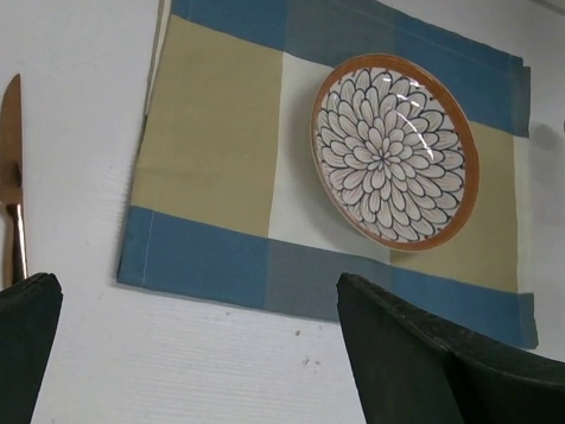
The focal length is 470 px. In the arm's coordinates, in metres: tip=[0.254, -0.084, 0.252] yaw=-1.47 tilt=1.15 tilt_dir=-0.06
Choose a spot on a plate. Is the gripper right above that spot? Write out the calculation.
Plate: pixel (395, 156)
Going straight down, the gripper lands at: (111, 320)
Gap right in the image: about 0.287 m
Gap up in the image: about 0.173 m
Image right, in the arm's axes = (cos(yaw), sin(yaw)) = (cos(-1.47), sin(-1.47)) = (0.101, -0.995)
Image up, in the arm's axes = (-sin(yaw), cos(yaw)) = (0.995, 0.101)
Move = gap right * image right + gap up * image up = 0.287 * (0.101, -0.995) + 0.173 * (0.995, 0.101) = (0.201, -0.268) m
New position = tip + move = (0.254, -0.084) + (0.201, -0.268) = (0.455, -0.352) m
Length of the move = sqrt(0.201^2 + (-0.268)^2) = 0.335 m
Lined up (within 0.02 m)? 0.335 >= 0.02, so no
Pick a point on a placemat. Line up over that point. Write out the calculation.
Placemat: pixel (232, 223)
Going straight down, the gripper lands at: (111, 320)
Gap right in the image: about 0.102 m
Gap up in the image: about 0.087 m
Image right, in the arm's axes = (cos(yaw), sin(yaw)) = (cos(-1.47), sin(-1.47)) = (0.101, -0.995)
Image up, in the arm's axes = (-sin(yaw), cos(yaw)) = (0.995, 0.101)
Move = gap right * image right + gap up * image up = 0.102 * (0.101, -0.995) + 0.087 * (0.995, 0.101) = (0.097, -0.093) m
New position = tip + move = (0.254, -0.084) + (0.097, -0.093) = (0.351, -0.177) m
Length of the move = sqrt(0.097^2 + (-0.093)^2) = 0.134 m
Lined up before the move (within 0.02 m)? 0.134 >= 0.02, so no
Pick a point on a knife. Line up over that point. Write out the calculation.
Knife: pixel (11, 119)
Going straight down, the gripper lands at: (111, 320)
Gap right in the image: about -0.088 m
Gap up in the image: about 0.160 m
Image right, in the arm's axes = (cos(yaw), sin(yaw)) = (cos(-1.47), sin(-1.47)) = (0.101, -0.995)
Image up, in the arm's axes = (-sin(yaw), cos(yaw)) = (0.995, 0.101)
Move = gap right * image right + gap up * image up = -0.088 * (0.101, -0.995) + 0.160 * (0.995, 0.101) = (0.150, 0.104) m
New position = tip + move = (0.254, -0.084) + (0.150, 0.104) = (0.404, 0.020) m
Length of the move = sqrt(0.150^2 + 0.104^2) = 0.183 m
Lined up before the move (within 0.02 m)? 0.183 >= 0.02, so no
